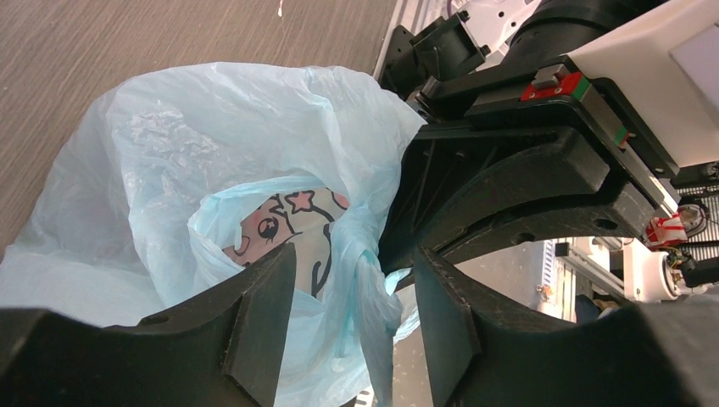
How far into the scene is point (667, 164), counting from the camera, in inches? 4.8
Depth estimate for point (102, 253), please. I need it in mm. 300
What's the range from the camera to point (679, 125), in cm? 11.0
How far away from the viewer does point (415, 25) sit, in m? 0.622
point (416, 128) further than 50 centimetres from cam nope
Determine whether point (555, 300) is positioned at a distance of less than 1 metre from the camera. yep
